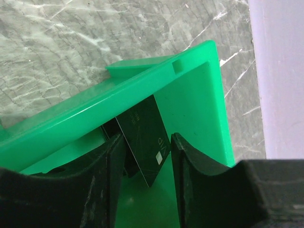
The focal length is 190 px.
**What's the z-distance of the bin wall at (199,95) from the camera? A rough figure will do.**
13 centimetres

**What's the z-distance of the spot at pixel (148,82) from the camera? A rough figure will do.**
9 centimetres

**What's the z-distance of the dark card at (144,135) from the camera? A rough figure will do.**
17 centimetres

